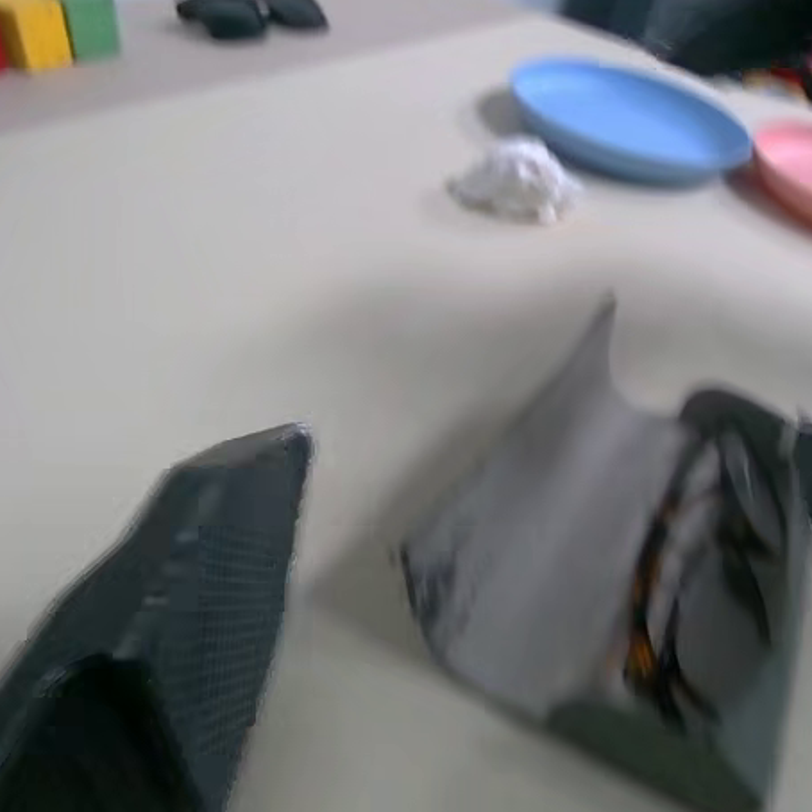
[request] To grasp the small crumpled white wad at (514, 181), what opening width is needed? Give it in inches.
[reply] 2.1 inches
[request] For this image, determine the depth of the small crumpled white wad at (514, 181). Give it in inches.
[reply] 15.5 inches
